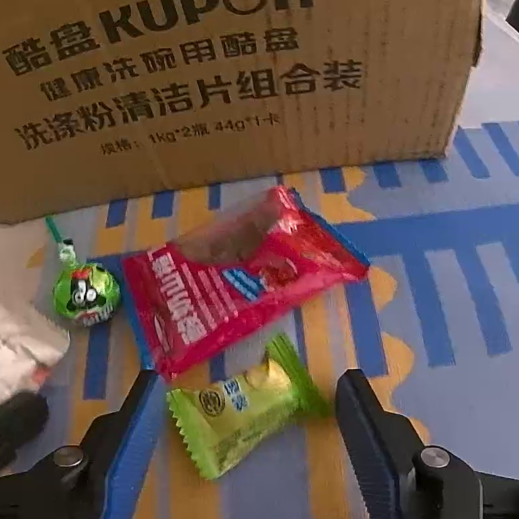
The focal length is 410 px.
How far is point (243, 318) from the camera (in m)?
0.128
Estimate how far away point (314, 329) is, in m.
0.138
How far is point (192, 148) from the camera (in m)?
0.157
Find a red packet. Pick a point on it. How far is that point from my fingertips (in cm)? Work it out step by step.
Where the fingertips would meet: pixel (254, 381), depth: about 12.9 cm
Red packet: pixel (206, 289), depth: about 13.4 cm
Forward = object depth - fingertip depth = 13.4 - 12.9 = 0.5 cm
Right of the fingertips: about -1.6 cm
Down from the fingertips: about -3.0 cm
Distance = sqrt(forward^2 + right^2 + down^2) = sqrt(0.5^2 + (-1.6)^2 + (-3.0)^2) = 3.4 cm
